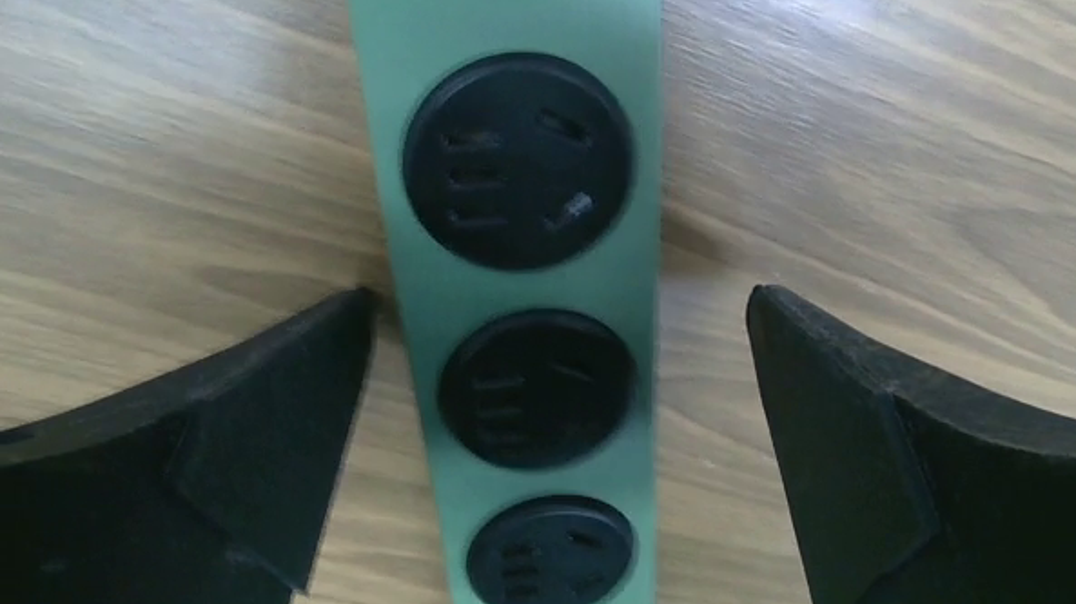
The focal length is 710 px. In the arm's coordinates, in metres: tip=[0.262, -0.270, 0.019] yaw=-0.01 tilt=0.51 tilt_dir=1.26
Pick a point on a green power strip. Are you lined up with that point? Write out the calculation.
Green power strip: pixel (523, 187)
Spot straight below the gripper: (557, 301)
Error right in the image ~ -0.007 m
Error up in the image ~ 0.035 m
Image right, in the arm's axes = (cos(yaw), sin(yaw)) = (cos(-0.01), sin(-0.01)) = (1.000, -0.010)
Image up, in the arm's axes = (-sin(yaw), cos(yaw)) = (0.010, 1.000)
Move = error right * image right + error up * image up = -0.007 * (1.000, -0.010) + 0.035 * (0.010, 1.000) = (-0.007, 0.035) m
Target = tip + move = (0.262, -0.270) + (-0.007, 0.035) = (0.255, -0.235) m
Length of the move = sqrt((-0.007)**2 + 0.035**2) = 0.036 m
Lined up (within 0.02 m)? 0.036 >= 0.02, so no
